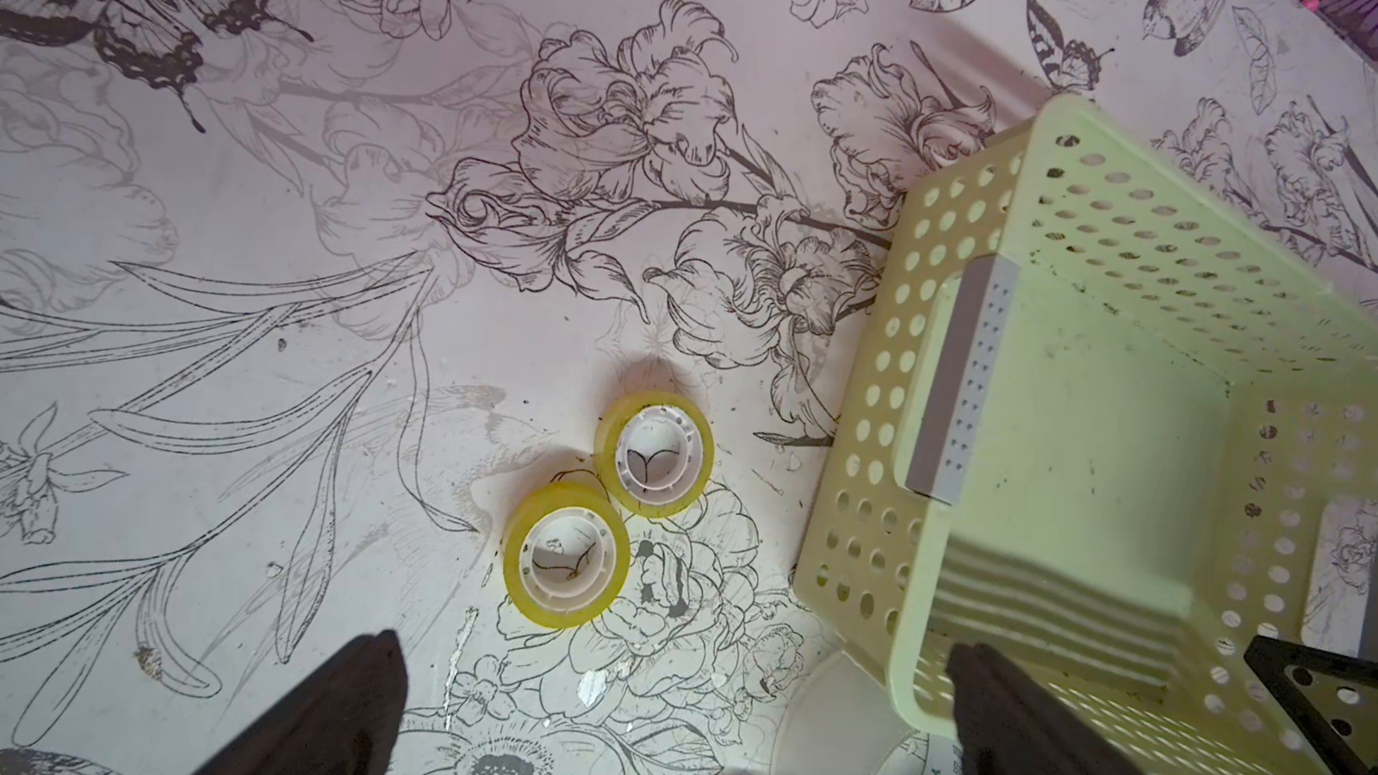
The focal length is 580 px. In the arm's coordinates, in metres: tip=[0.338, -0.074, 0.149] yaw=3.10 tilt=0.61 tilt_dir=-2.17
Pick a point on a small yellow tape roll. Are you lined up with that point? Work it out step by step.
Small yellow tape roll: pixel (654, 445)
Going straight down, the gripper lands at: (555, 505)
Gap right in the picture ~ 0.043 m
Gap up in the picture ~ 0.016 m
Picture right, in the arm's axes = (cos(yaw), sin(yaw)) = (cos(3.10), sin(3.10)) = (-0.999, 0.042)
Picture up, in the arm's axes = (-sin(yaw), cos(yaw)) = (-0.042, -0.999)
Move = gap right * picture right + gap up * picture up = 0.043 * (-0.999, 0.042) + 0.016 * (-0.042, -0.999) = (-0.044, -0.014) m
Target = tip + move = (0.338, -0.074) + (-0.044, -0.014) = (0.294, -0.088) m
Length of the move = sqrt((-0.044)**2 + (-0.014)**2) = 0.046 m
Lined up (within 0.02 m)? 0.046 >= 0.02, so no
